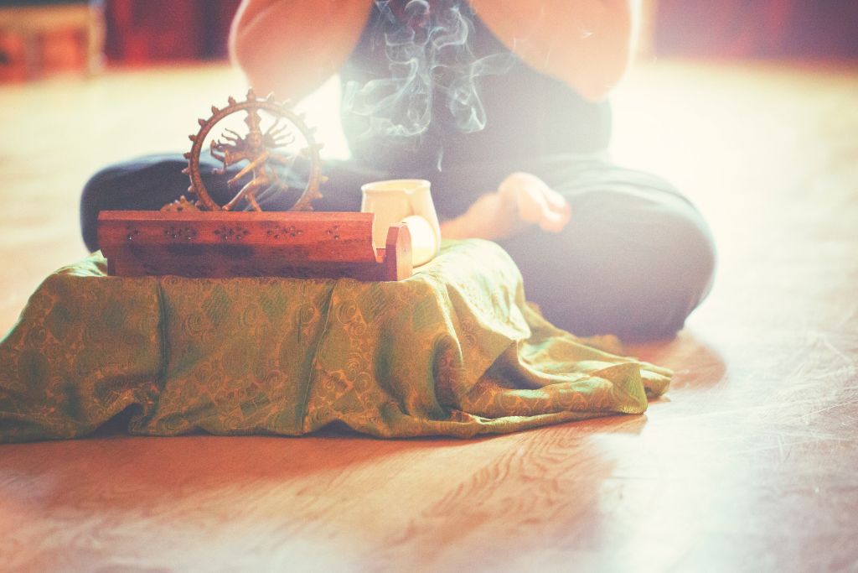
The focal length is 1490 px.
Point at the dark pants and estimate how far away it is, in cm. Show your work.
Location: (565, 270)
Opposite edges: (102, 171), (711, 261)
Span in pixels = sqrt((711 - 102)**2 + (261 - 171)**2) = 616 px
Real span ~ 71.2 cm
Depth = focal length * real span / span in pixels = 1490 * 71.2 / 616 = 172.2 cm
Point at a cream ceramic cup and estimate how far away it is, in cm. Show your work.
Location: (405, 211)
Opposite edges: (373, 181), (437, 250)
Span in pixels = sqrt((437 - 373)**2 + (250 - 181)**2) = 94 px
Real span ~ 9.6 cm
Depth = focal length * real span / span in pixels = 1490 * 9.6 / 94 = 152.2 cm
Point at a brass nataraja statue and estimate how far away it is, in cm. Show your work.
Location: (254, 154)
Opposite edges: (162, 210), (312, 136)
Span in pixels = sqrt((312 - 162)**2 + (210 - 136)**2) = 167 px
Real span ~ 16.6 cm
Depth = focal length * real span / span in pixels = 1490 * 16.6 / 167 = 148.1 cm
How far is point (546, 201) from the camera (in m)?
1.671
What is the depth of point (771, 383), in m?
1.564
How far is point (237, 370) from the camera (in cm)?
147.1
